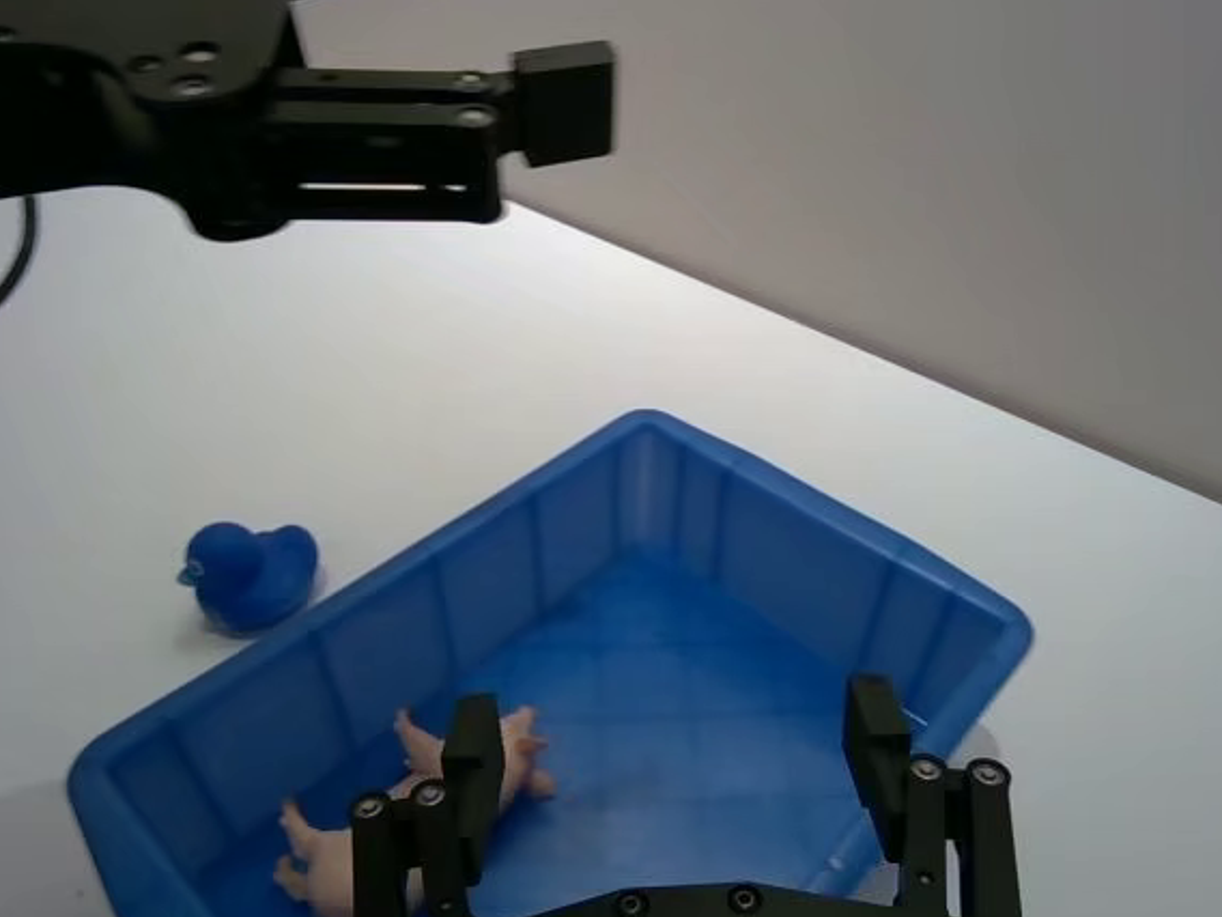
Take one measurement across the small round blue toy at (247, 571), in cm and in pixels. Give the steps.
Actual size ≈ 4.3 cm
Edge pixels: (244, 634), (250, 533)
Size in pixels = √((250 − 244)² + (634 − 533)²) = 101 px
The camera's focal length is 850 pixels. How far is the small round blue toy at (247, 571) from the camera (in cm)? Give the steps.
Distance from the camera = focal length × actual size ÷ size in pixels = 850 × 4.3 ÷ 101 = 36.2 cm
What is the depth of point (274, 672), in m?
0.262
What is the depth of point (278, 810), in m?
0.286
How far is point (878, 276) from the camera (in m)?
0.518
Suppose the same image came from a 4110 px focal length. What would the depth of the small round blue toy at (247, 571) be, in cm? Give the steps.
Distance from the camera = focal length × actual size ÷ size in pixels = 4110 × 4.3 ÷ 101 = 175.0 cm
